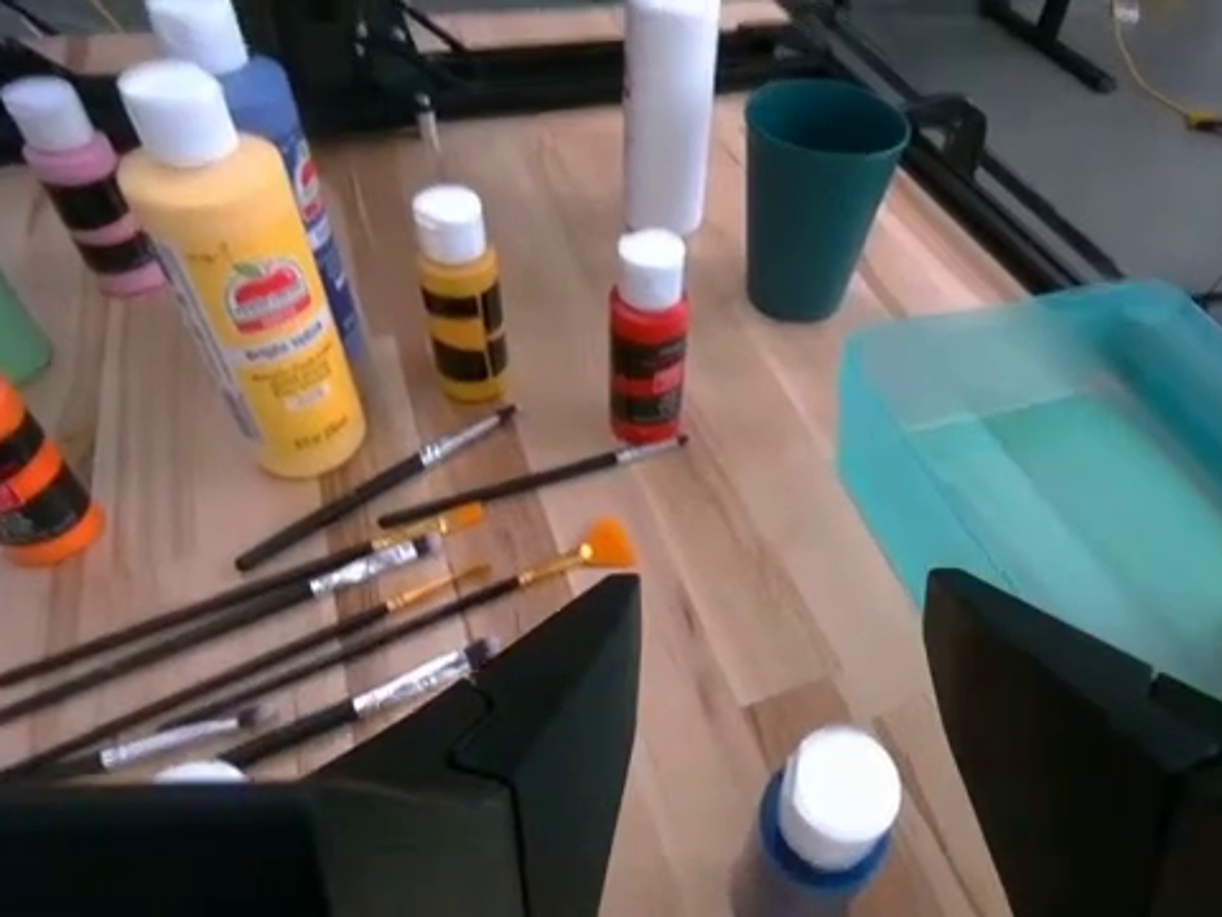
the translucent green tray range from camera	40 cm
breadth of the dark cup	7 cm
longest side of the dark cup	12 cm
proximity winner the wooden table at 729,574 vs the yellow bottle at 258,294	the yellow bottle
